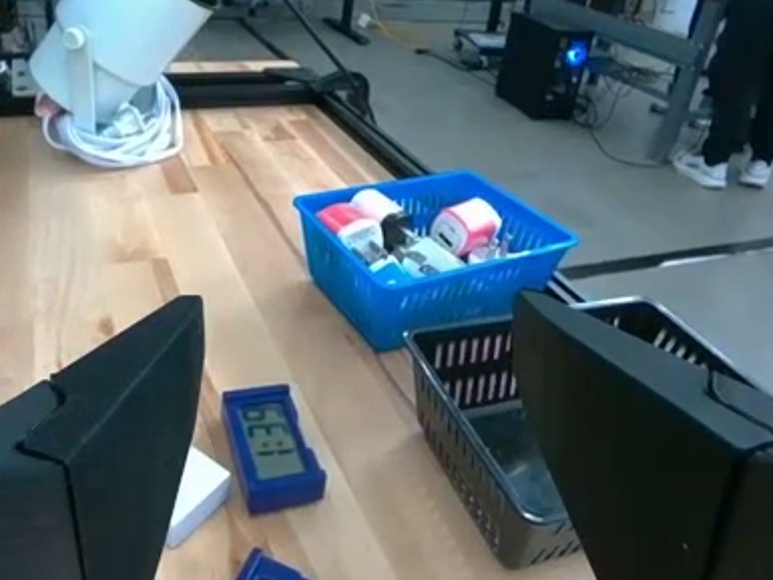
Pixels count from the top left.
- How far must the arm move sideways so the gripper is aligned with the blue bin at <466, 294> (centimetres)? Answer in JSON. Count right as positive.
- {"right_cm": 8.0}
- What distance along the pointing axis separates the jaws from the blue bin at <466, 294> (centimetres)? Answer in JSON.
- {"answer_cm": 24.7}
